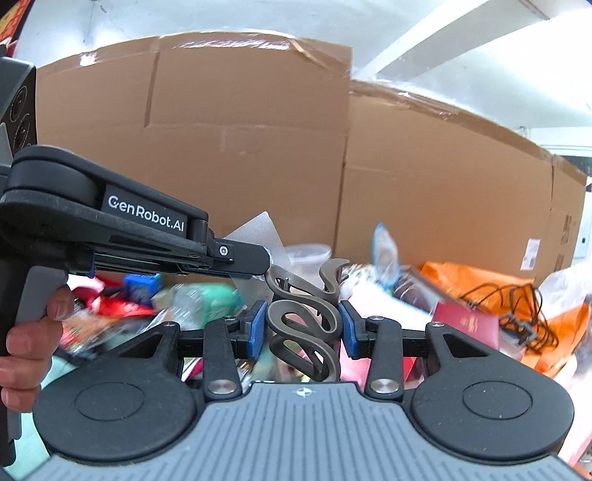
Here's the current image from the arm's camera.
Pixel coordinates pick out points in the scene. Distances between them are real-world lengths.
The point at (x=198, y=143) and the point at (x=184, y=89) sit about 10 centimeters from each other.
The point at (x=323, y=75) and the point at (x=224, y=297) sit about 39 centimeters from each other.
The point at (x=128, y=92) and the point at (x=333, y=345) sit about 48 centimeters from each other.
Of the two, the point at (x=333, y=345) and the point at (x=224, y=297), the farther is the point at (x=224, y=297).
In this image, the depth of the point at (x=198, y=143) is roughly 40 centimeters.
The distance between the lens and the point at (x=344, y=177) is 46 centimeters.
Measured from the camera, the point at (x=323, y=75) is 41 centimeters away.
